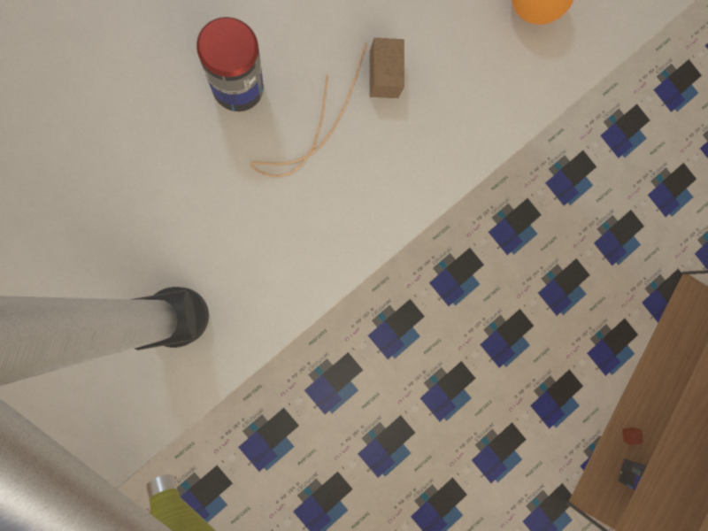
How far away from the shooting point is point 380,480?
59.52 inches

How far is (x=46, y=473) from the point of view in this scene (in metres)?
0.212

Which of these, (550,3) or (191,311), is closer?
(191,311)

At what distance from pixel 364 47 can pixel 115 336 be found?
1.707ft

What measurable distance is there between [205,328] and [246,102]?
0.285 metres

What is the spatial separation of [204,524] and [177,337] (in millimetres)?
197

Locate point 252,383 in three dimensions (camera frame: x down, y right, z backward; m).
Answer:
(0.322, -0.276, -1.484)

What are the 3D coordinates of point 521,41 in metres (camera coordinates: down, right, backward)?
(-0.310, 0.232, -0.753)

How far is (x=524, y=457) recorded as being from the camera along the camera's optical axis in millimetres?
1563

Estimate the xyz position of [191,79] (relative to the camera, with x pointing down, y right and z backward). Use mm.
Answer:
(-239, -208, -697)

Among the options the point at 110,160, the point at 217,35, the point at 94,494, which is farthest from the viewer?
the point at 110,160

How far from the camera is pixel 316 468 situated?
4.897 feet

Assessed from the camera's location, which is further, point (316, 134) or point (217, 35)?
point (316, 134)

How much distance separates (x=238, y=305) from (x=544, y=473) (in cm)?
124.8

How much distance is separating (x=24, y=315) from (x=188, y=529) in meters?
0.387

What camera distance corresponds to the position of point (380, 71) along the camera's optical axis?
26.93 inches

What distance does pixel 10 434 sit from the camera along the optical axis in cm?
19.9

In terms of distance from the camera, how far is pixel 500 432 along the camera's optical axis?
155.9 centimetres

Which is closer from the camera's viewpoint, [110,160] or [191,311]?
[191,311]

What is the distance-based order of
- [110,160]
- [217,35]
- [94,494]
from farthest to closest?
[110,160], [217,35], [94,494]

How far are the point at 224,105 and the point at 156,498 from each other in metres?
0.465

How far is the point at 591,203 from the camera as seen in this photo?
64.05 inches

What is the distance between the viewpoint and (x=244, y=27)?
58.5 centimetres
